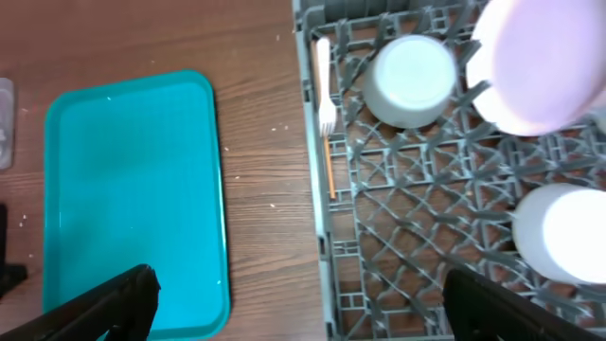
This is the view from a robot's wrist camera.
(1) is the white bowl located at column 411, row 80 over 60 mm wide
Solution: yes
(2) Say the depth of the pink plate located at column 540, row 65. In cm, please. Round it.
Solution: approx. 34 cm
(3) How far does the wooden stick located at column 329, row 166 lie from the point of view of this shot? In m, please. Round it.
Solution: approx. 0.44 m
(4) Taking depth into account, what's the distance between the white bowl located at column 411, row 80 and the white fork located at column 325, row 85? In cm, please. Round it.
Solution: approx. 12 cm
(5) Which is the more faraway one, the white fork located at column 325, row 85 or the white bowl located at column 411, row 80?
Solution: the white fork
